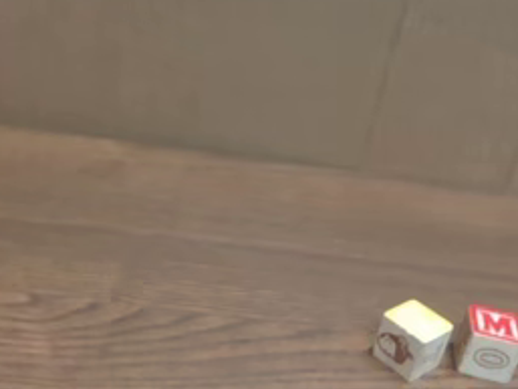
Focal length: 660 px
the pale wooden block located at (416,329) measured width	4.1 cm.
distance camera to the pale wooden block located at (416,329)	36.7 cm.
